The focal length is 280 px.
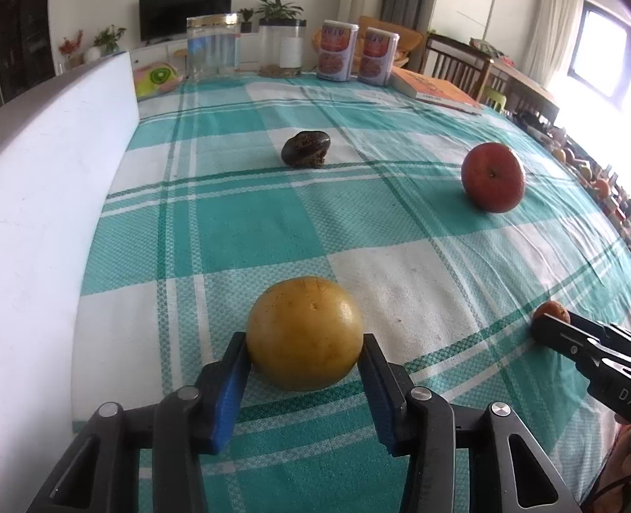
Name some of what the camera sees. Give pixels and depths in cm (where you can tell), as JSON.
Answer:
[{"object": "white board", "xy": [29, 222]}, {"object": "dark brown fruit", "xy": [306, 148], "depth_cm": 20.8}, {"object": "yellow round fruit", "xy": [304, 333], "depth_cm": 9.3}, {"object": "orange book", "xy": [437, 89], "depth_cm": 46.4}, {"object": "large red-orange fruit", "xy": [493, 178], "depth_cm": 20.2}]

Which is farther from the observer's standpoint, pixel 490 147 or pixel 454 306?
pixel 490 147

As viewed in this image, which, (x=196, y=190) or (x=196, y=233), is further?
(x=196, y=190)

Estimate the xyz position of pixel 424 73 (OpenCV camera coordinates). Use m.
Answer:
(0.942, -1.551, 1.870)

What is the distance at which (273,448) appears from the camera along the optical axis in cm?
9.6

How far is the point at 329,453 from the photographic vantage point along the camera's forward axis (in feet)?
0.32

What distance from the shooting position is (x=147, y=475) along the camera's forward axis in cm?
7.5

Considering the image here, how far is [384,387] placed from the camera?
0.266ft

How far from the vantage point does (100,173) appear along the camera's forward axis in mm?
164

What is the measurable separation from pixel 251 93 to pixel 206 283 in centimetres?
31.9

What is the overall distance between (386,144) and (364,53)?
0.30 metres

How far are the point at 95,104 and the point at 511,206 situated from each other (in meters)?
0.36

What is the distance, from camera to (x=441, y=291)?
0.16 meters

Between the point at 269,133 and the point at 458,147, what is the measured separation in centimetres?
24.6

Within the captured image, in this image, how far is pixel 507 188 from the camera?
7.82 inches

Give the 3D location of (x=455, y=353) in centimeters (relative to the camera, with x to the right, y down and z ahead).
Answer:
(7.9, 5.3, 13.5)

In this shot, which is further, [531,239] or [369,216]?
[531,239]

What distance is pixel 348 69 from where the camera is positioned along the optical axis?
16.62 inches
